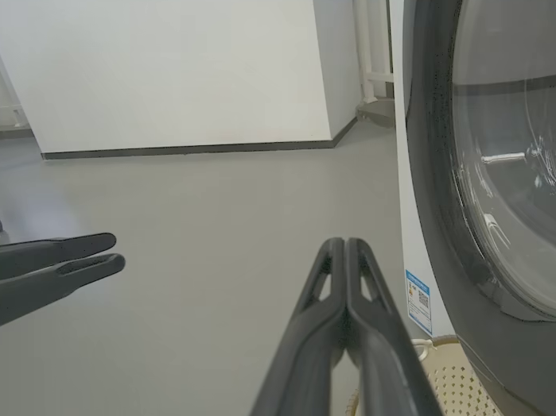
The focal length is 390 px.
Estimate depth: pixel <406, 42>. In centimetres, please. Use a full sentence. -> Looking through the camera, pixel <406, 42> is about 41.2 centimetres away.
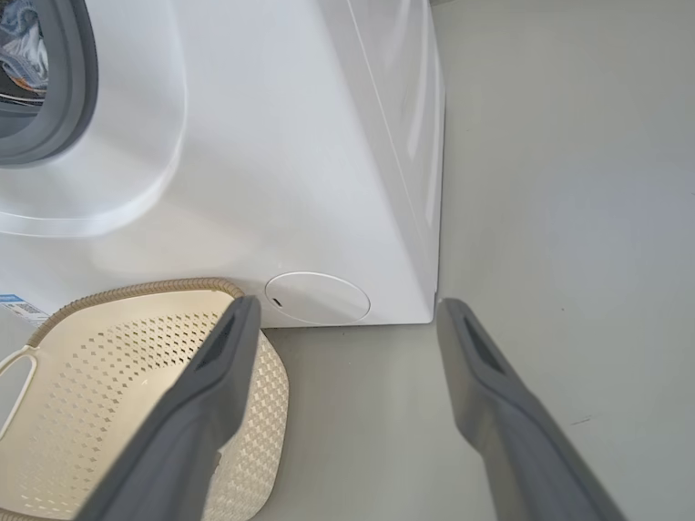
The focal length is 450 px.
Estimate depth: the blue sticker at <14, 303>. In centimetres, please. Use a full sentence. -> Looking through the camera, the blue sticker at <14, 303> is about 57.7 centimetres away.
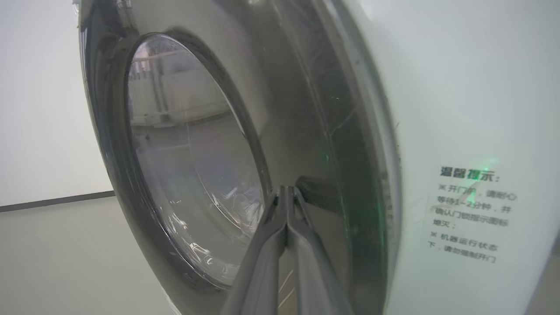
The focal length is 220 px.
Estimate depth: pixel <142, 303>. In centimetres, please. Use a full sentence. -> Looking through the camera, pixel <142, 303> is about 59.3 centimetres away.
